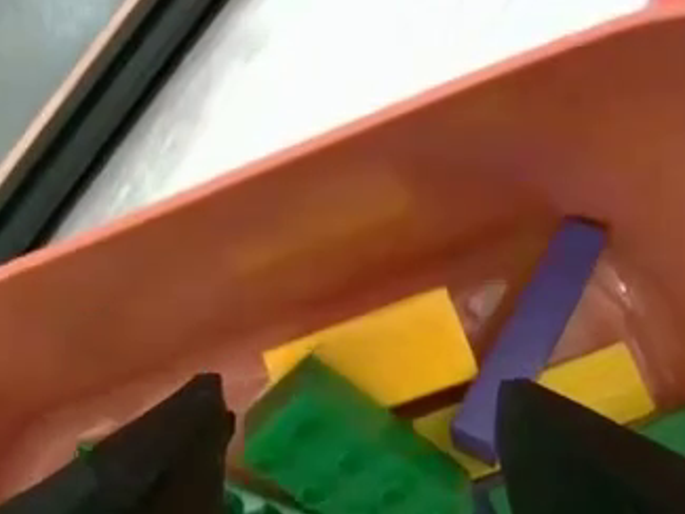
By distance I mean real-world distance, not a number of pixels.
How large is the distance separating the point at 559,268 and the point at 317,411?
87mm

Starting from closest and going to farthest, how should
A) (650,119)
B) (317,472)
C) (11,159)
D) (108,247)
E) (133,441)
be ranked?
(133,441), (108,247), (650,119), (317,472), (11,159)

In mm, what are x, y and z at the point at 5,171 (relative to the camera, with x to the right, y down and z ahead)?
(-125, -32, 244)

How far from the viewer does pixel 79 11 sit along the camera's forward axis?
118.5cm

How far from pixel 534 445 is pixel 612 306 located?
0.152 meters

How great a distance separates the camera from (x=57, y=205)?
253 millimetres

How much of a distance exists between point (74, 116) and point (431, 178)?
0.150 m

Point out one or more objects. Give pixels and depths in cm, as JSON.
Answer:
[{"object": "green block", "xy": [353, 462], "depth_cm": 18.3}]

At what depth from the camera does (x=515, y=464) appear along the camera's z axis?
0.331 feet

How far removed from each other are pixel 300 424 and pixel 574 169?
0.322 feet

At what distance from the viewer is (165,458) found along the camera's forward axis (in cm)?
7.5

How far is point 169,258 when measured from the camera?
14.6 cm

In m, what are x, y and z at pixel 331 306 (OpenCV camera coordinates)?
(-0.004, 0.017, 0.228)

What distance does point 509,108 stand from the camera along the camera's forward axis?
0.468 feet

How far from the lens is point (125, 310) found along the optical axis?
0.542ft

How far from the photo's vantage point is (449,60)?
0.843 ft

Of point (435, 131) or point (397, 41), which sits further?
point (397, 41)

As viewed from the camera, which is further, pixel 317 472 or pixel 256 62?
pixel 256 62
